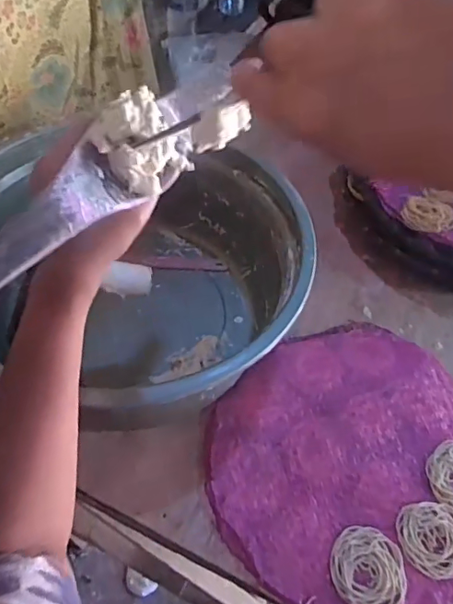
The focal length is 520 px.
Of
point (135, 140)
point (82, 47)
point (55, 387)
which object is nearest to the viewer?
point (135, 140)

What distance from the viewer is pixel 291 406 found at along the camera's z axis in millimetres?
646

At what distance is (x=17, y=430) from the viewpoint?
1.281 feet

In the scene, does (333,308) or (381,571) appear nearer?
(381,571)

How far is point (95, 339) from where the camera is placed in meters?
0.684

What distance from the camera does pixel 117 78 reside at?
2.895 feet

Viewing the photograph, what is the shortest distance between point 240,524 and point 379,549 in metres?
0.150

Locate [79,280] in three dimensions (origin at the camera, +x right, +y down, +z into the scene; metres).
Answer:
(-0.111, -0.016, 0.392)

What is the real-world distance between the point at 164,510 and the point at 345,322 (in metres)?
0.348

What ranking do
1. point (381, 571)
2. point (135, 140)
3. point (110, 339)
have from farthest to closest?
point (110, 339) → point (381, 571) → point (135, 140)

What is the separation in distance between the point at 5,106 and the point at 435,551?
2.425 feet

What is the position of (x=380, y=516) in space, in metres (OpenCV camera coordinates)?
(0.171, 0.236, 0.576)

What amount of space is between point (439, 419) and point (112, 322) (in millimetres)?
440

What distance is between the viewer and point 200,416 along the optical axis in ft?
2.092

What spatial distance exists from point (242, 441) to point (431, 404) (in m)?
0.251

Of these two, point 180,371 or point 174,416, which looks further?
point 174,416

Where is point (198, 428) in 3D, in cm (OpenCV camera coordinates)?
(-3.4, 15.5, 64.2)

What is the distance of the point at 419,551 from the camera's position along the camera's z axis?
1.828ft

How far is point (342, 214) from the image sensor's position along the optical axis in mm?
851

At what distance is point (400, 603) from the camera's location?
20.79 inches

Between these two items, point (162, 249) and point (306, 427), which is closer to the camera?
point (306, 427)

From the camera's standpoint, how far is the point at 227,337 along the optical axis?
0.698 m

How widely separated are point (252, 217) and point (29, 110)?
34.3 cm
